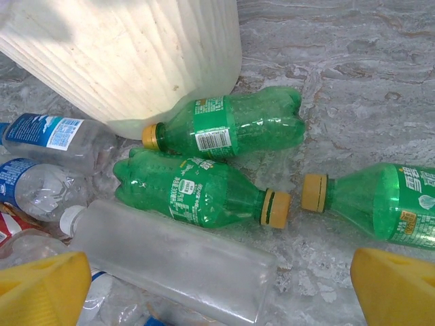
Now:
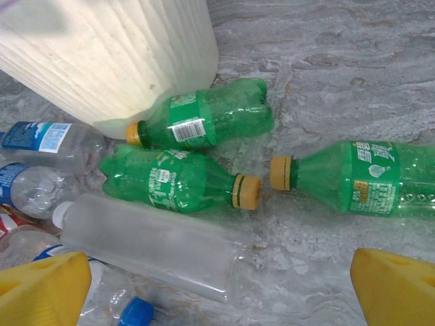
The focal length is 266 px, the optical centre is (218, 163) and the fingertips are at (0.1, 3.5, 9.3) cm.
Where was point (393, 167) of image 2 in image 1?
out of view
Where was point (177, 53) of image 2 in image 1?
[206, 54]
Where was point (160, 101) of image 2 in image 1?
[182, 104]
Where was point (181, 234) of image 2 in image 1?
[203, 252]
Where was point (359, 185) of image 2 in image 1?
[406, 215]
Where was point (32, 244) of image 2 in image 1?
[37, 250]
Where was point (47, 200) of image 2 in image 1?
[54, 202]
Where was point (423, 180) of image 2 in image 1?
out of view
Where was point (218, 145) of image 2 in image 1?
[241, 155]
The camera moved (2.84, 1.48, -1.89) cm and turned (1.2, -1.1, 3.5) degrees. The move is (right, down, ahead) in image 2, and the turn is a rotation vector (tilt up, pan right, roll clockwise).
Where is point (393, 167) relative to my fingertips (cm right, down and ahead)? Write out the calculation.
In image 1: out of view, so can't triangulate
Depth by eye ≈ 18.6 cm
Right of the camera ≈ 12.4 cm
Down from the camera ≈ 0.3 cm
From the fingertips = (right, down, depth) − fingertips = (12.4, 0.3, 18.6) − (0.1, 3.5, 9.3) = (12.3, -3.2, 9.3) cm
Between the fingers? no
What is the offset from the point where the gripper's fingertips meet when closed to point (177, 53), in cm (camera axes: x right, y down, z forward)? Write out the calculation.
In image 1: (206, 54)
Lens distortion: small
With the camera's turn undone = (206, 54) rotated by (-1.2, 1.1, -3.5) degrees = (205, 61)
Disparity in x = 205 − 177 = 28 px
Pixels from centre = 205 − 218 = -13 px
Depth = (focal length × move right − pixels from centre × move ahead) ÷ disparity = (266 × 2.84 − (-13) × (-1.89)) ÷ 28 = (755.44 − 24.57) ÷ 28 = 730.87 ÷ 28 = 26.1 cm
Right of the camera = (x − centre x) × depth ÷ focal length = (177 − 218) × 26.1 ÷ 266 = -4.0 cm
Down from the camera = (y − centre y) × depth ÷ focal length = (53 − 163) × 26.1 ÷ 266 = -10.8 cm
From the fingertips = (right, down, depth) − fingertips = (-4.0, -10.8, 26.1) − (0.1, 3.5, 9.3) = (-4.1, -14.3, 16.8) cm
Between the fingers? no
